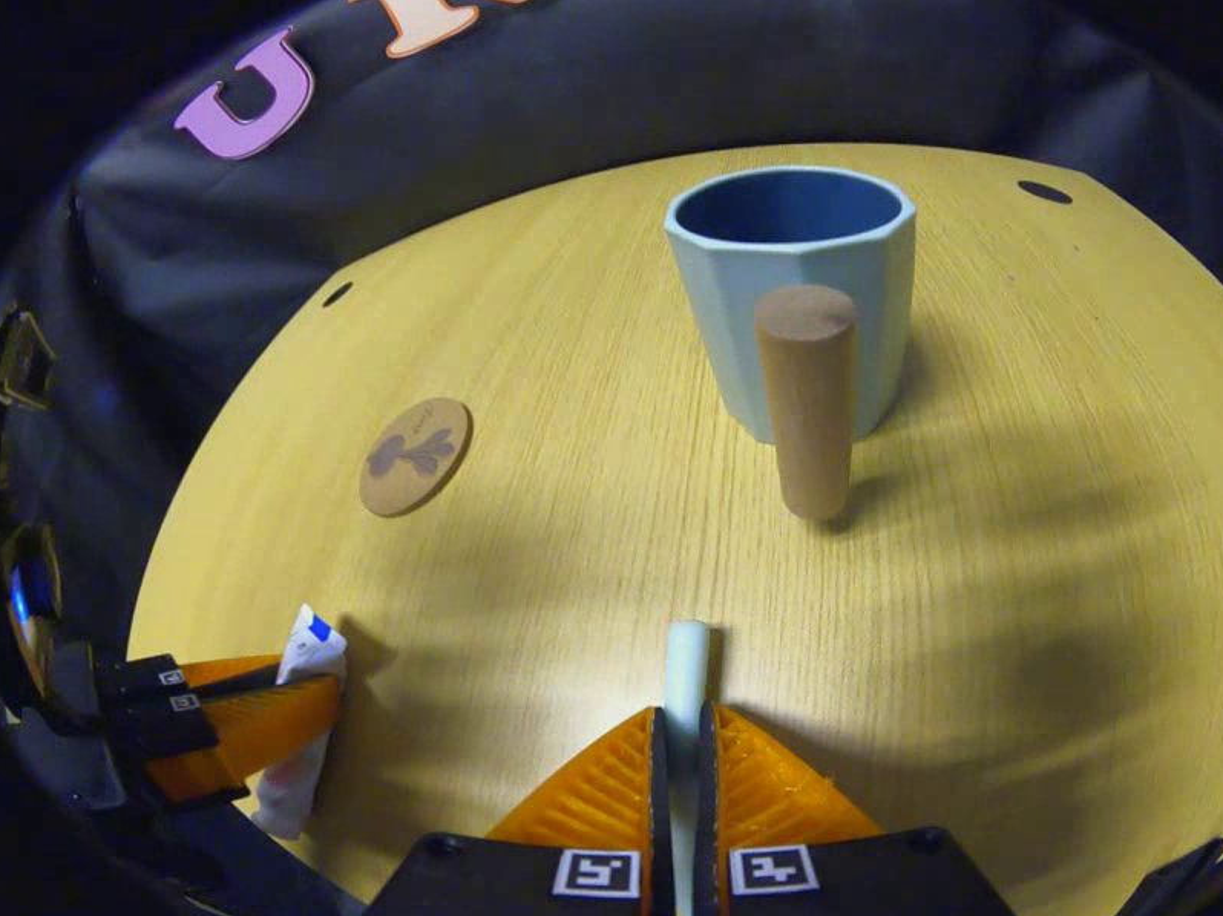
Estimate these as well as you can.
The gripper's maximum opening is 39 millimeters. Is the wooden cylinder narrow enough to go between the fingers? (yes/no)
Yes.
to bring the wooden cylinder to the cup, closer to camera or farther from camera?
farther
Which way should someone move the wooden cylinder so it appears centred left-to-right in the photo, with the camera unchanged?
left
